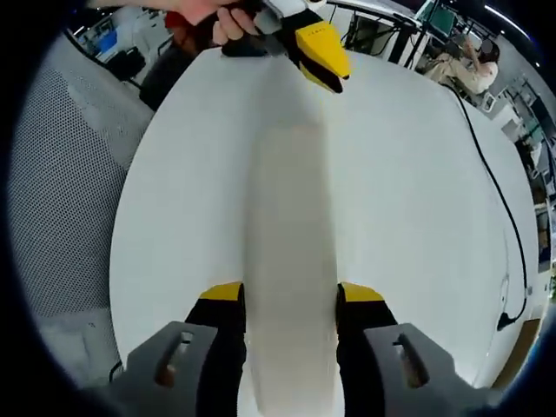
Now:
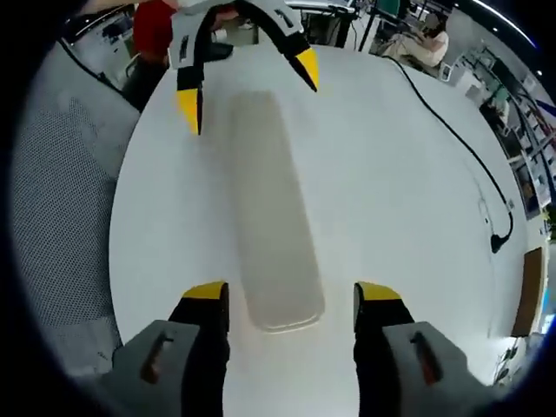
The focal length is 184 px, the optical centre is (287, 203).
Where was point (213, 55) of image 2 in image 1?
[250, 47]
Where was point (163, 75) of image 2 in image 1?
[189, 65]
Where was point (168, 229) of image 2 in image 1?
[172, 289]
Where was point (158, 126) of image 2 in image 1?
[170, 139]
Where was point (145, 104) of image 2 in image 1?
[162, 101]
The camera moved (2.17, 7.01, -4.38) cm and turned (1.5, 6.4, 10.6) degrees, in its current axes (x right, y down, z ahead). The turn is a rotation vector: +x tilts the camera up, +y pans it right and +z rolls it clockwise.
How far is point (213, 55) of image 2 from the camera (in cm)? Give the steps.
In image 1: (250, 47)
Lens distortion: too large to triangulate
Depth ≈ 25.9 cm
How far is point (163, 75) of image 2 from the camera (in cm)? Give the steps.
In image 1: (189, 65)
Lens distortion: too large to triangulate
Depth ≈ 26.0 cm
